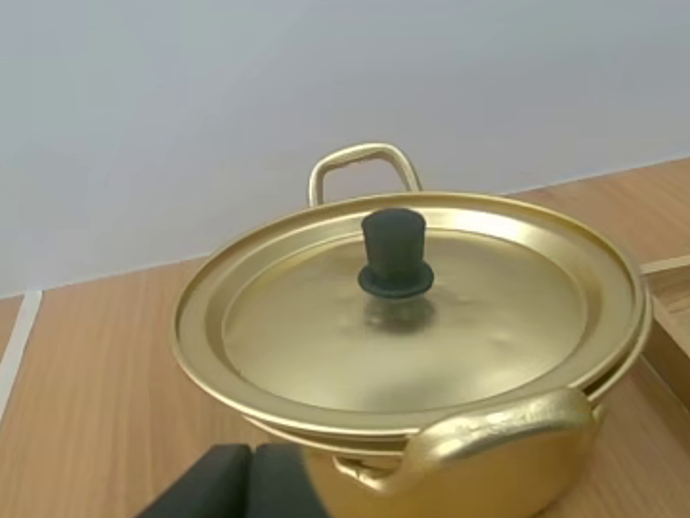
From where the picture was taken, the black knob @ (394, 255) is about 266 millimeters away.
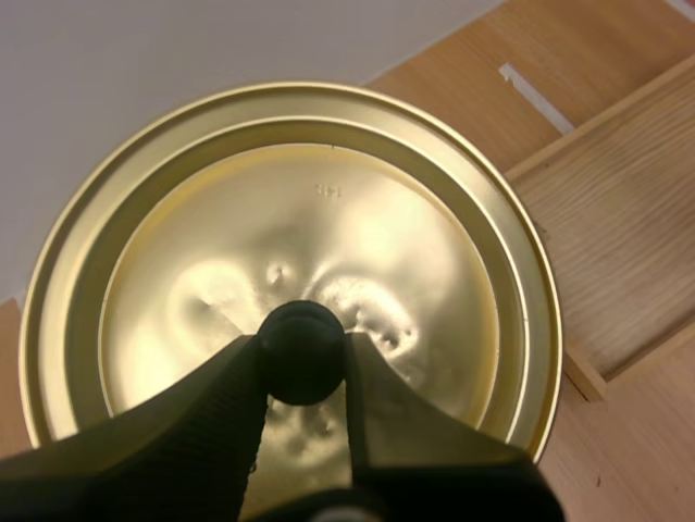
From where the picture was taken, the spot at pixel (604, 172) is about 317 millimeters away.
